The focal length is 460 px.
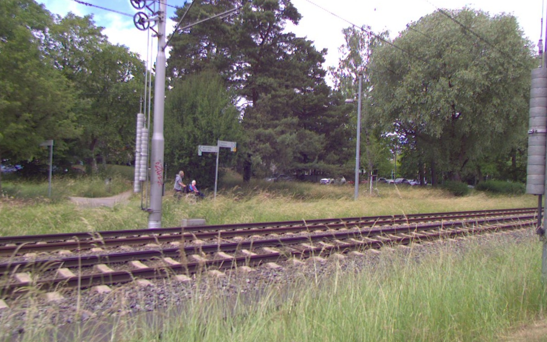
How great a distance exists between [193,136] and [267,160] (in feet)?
20.7

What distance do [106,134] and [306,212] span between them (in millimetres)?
21051

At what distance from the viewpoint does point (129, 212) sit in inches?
613

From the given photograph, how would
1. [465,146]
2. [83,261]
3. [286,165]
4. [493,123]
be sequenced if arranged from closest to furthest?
[83,261]
[286,165]
[493,123]
[465,146]

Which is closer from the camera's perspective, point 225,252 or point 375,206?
point 225,252

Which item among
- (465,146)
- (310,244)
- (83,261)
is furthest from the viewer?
(465,146)

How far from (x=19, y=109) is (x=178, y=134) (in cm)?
889

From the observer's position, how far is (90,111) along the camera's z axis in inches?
1400

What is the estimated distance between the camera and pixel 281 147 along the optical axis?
28.5 metres

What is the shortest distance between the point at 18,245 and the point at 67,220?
483 cm

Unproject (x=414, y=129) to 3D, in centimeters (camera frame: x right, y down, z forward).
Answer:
(1408, -395, 4711)

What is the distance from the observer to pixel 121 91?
35589mm

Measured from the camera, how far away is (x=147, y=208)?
14316mm

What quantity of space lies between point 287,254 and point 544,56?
17.0 feet

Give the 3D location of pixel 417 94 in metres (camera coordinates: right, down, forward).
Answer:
(12.21, -6.25, 40.16)

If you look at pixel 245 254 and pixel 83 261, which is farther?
pixel 245 254

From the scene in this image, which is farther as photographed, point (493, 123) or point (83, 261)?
point (493, 123)

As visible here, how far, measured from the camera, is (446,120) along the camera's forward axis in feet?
131

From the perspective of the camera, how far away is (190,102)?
26.2 metres

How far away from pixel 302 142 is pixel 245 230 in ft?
68.7

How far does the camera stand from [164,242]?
10.6 metres

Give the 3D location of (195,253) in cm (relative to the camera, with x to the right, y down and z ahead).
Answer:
(-157, 160, 903)

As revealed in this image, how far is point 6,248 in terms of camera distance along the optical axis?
8.35 metres
